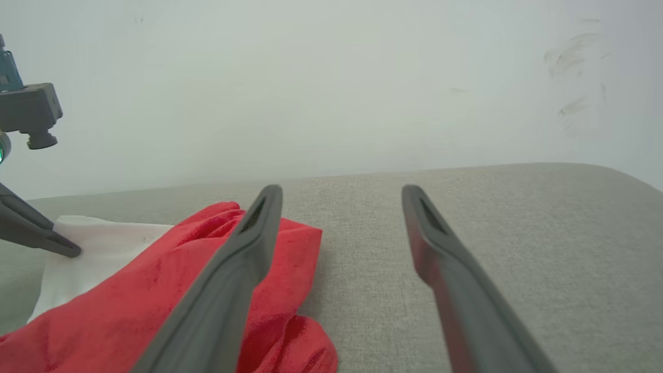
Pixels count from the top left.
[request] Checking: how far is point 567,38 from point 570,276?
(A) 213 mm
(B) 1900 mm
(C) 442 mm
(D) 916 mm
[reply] (C) 442 mm
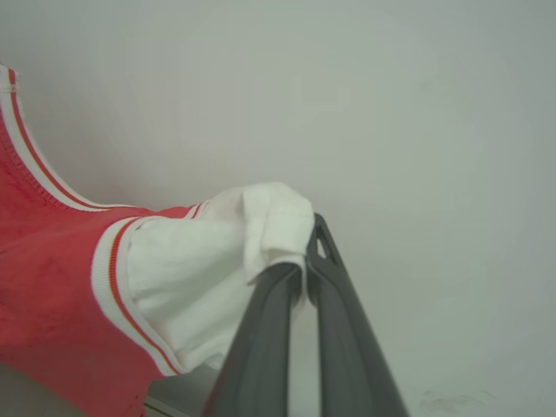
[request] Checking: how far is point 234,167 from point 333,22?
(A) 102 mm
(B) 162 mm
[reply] (B) 162 mm
